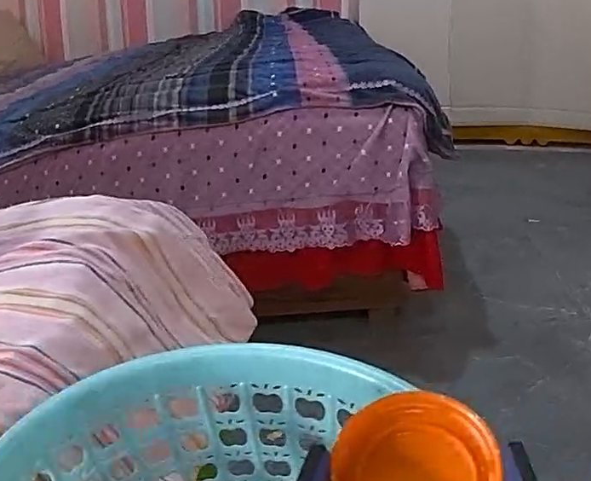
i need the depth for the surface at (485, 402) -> 85.9 centimetres
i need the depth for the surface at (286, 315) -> 116.1 centimetres
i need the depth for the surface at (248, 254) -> 98.1 centimetres
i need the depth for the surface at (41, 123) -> 97.7 centimetres
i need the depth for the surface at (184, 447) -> 27.3 centimetres
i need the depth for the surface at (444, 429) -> 11.7 centimetres
